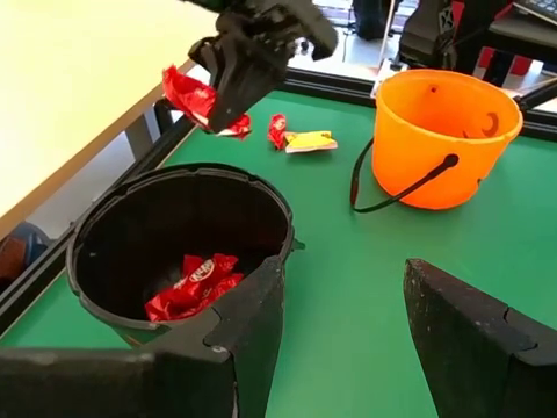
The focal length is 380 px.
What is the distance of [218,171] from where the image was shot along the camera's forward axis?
0.38 m

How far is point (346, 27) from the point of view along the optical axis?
9.924 ft

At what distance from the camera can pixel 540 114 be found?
64.4 centimetres

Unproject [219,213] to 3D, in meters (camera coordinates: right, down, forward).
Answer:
(-0.062, 0.004, 0.404)

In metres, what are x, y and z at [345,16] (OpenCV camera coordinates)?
(0.544, -1.560, 3.028)

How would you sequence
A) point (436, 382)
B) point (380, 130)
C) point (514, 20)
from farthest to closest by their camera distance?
point (514, 20) → point (380, 130) → point (436, 382)

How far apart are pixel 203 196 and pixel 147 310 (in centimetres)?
12.8

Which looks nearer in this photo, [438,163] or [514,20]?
[438,163]

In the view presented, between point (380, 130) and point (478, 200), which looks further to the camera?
point (478, 200)

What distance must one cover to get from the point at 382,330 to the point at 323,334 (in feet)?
0.21

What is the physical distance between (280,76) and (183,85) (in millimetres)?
82

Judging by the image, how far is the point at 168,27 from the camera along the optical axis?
0.93 metres

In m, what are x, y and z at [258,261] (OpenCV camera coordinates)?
(-0.022, 0.059, 0.422)

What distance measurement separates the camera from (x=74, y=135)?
1.988 ft

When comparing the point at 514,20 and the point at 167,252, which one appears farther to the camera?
the point at 514,20

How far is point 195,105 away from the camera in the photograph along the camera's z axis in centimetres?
32.1

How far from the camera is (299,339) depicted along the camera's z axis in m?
0.38

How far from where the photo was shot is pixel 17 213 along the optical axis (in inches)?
19.71

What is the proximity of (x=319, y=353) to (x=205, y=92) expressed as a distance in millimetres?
269

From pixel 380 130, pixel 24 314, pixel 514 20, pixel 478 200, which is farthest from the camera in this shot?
pixel 514 20

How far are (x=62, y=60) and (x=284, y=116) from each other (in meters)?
0.49

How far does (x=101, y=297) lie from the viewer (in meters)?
0.32

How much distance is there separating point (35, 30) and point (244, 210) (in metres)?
0.85
